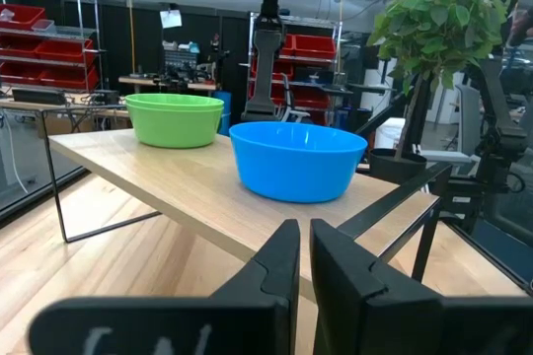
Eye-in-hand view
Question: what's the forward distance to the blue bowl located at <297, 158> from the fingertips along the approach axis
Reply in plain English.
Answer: The along-axis distance from the fingertips to the blue bowl located at <297, 158> works out to 0.125m.

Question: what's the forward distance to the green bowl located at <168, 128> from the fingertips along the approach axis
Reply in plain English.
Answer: The along-axis distance from the fingertips to the green bowl located at <168, 128> works out to 0.261m.

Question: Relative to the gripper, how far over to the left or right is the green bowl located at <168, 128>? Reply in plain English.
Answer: The TCP must translate sideways to align with the green bowl located at <168, 128>, by 0.134m left.

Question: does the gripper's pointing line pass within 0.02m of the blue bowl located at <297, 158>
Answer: Yep

